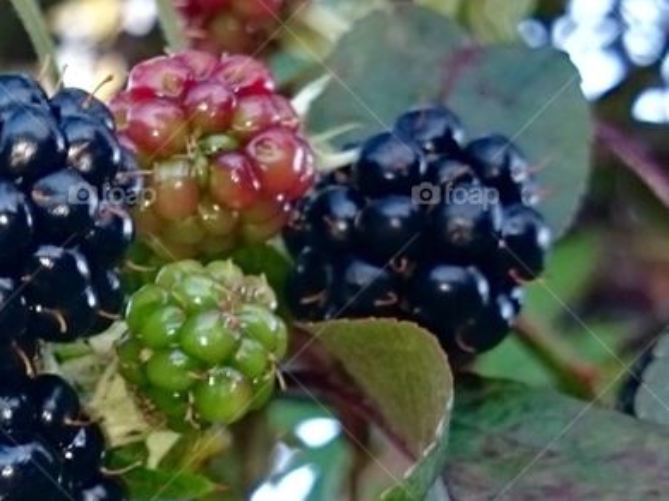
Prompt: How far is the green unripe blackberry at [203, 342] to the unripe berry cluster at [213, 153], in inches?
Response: Somewhere around 0.7 in.

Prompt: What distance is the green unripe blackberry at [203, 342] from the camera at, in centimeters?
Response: That's 17.1 cm.

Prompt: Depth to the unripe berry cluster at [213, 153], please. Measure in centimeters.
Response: 18.2 cm.

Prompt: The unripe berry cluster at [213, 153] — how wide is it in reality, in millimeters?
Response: Maybe 16 mm.

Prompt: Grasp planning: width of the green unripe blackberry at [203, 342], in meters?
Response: It's about 0.012 m across.

